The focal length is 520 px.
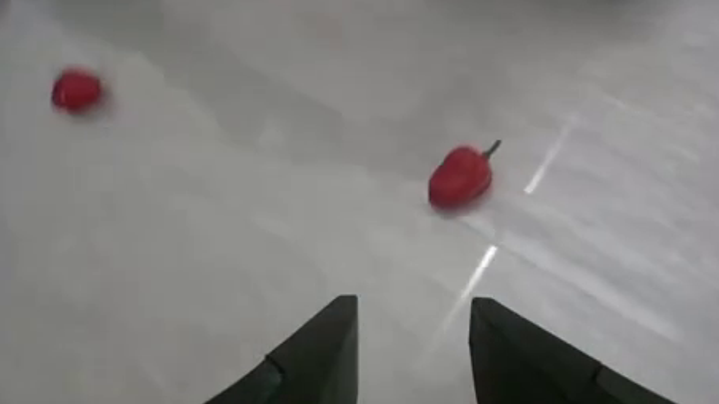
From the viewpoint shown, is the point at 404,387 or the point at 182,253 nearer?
the point at 404,387

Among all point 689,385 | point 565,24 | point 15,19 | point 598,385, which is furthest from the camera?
point 15,19

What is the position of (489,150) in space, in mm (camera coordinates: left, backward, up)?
(-77, -309, 31)

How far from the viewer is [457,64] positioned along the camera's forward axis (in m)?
0.336

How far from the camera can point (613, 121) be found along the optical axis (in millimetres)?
298

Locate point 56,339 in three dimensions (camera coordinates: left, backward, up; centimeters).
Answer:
(20.5, -34.8, -9.3)

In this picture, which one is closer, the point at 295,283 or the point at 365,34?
the point at 295,283

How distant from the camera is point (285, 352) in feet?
0.251

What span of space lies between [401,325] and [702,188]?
0.589ft

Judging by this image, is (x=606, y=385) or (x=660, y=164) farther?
(x=660, y=164)

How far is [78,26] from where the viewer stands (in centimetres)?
43.9

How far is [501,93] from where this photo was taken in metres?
0.322

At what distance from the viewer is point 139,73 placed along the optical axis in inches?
15.89

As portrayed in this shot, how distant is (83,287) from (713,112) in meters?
0.409

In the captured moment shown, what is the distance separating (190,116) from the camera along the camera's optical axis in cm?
37.8

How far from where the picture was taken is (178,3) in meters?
0.417

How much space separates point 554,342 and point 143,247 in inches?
12.80

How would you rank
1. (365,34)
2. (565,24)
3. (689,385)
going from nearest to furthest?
(689,385), (565,24), (365,34)

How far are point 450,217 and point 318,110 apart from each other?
11.7cm

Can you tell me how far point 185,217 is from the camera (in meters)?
0.352

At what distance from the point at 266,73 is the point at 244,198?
93mm

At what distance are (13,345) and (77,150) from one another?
0.147 meters

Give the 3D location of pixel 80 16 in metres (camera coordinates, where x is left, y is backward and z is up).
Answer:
(0.234, -0.442, 0.155)
